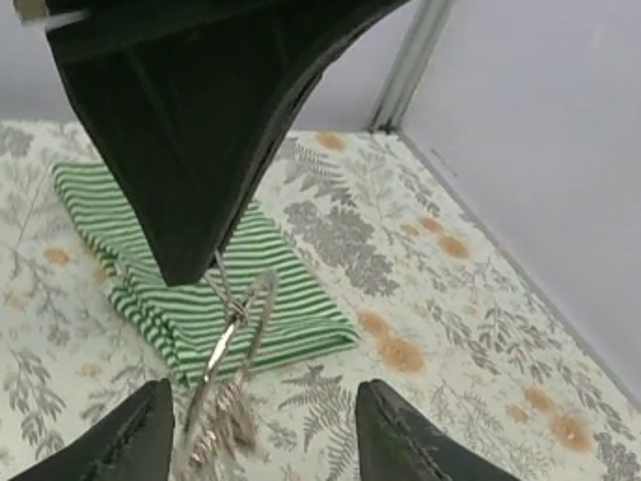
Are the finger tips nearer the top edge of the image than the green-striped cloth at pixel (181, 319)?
no
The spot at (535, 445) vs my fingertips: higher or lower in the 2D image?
lower
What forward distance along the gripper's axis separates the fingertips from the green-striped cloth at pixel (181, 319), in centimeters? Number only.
28.5
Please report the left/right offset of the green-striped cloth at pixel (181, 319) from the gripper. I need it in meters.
0.070 left
